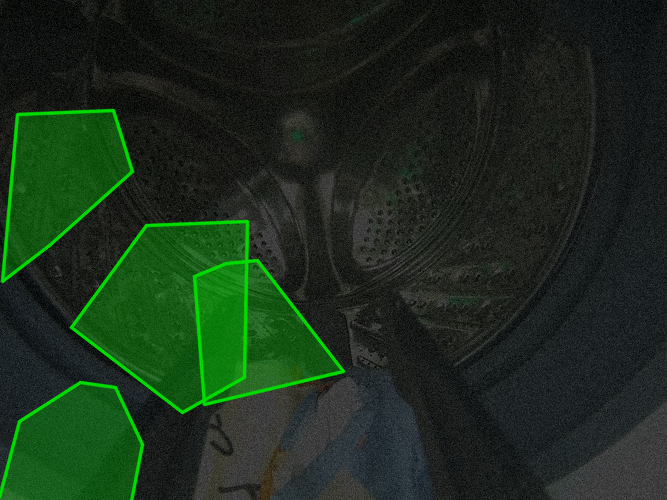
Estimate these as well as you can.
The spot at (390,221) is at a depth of 0.51m.
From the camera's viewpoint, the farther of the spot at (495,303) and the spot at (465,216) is the spot at (465,216).
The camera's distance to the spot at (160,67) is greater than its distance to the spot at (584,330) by 0.19m.
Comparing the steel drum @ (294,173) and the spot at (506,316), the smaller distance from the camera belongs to the spot at (506,316).
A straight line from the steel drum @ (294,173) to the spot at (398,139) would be 0.15m long.
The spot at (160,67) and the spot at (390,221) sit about 0.36m from each other.
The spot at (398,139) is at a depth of 0.45m.
